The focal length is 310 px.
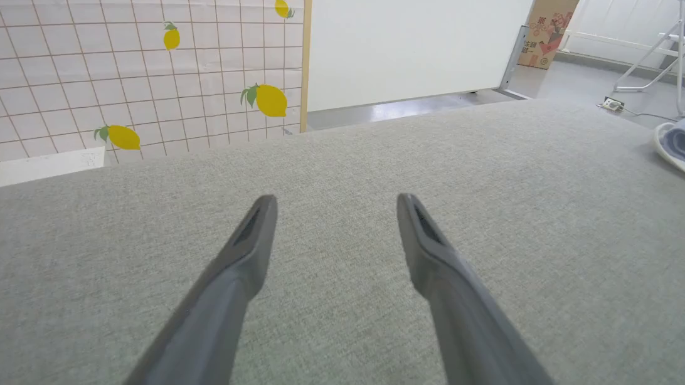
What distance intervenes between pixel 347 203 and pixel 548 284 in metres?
0.115

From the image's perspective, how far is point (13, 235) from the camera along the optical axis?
0.479ft

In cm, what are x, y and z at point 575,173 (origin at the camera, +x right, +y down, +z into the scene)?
(19.8, -1.6, 26.6)

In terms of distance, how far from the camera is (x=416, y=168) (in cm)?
24.6

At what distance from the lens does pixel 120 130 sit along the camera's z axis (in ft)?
2.029

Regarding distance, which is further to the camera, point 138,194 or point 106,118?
point 106,118

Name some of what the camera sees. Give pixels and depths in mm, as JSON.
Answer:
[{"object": "cardboard box", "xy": [546, 30], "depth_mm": 2263}, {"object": "white panel", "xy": [413, 31], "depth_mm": 1088}]

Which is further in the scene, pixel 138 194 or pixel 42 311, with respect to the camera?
pixel 138 194

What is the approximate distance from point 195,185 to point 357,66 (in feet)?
3.153

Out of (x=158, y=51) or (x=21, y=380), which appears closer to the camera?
(x=21, y=380)

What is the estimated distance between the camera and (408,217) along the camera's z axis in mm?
99

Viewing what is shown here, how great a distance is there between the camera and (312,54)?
0.927 meters

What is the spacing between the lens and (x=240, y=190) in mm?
198

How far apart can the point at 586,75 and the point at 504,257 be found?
120.74 inches

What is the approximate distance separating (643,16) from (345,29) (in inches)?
121.86

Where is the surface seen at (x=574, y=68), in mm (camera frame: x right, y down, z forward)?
(1991, -1069, 2634)

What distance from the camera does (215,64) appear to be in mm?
645

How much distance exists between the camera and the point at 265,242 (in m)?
0.091
